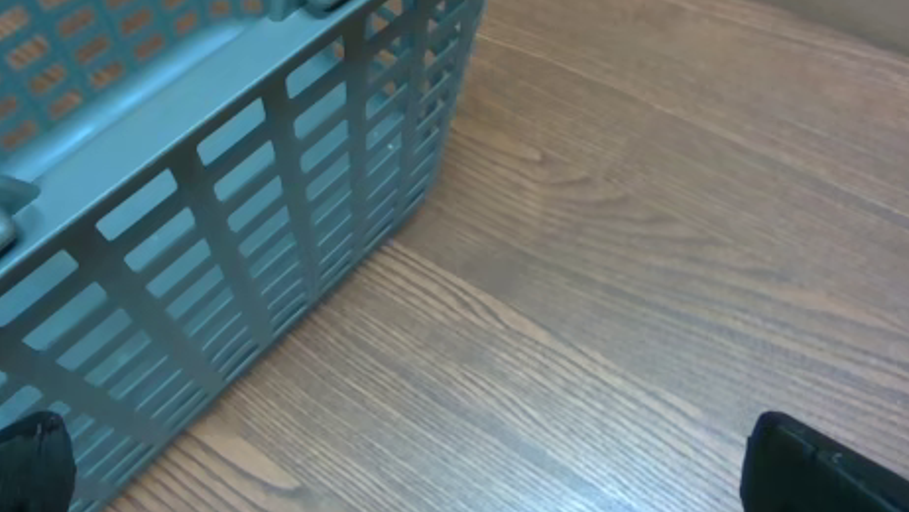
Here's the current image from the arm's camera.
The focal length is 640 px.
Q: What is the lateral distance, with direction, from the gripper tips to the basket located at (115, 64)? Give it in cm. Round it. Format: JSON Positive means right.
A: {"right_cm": -20}
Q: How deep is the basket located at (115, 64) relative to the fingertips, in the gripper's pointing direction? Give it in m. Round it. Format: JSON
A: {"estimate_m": 0.39}
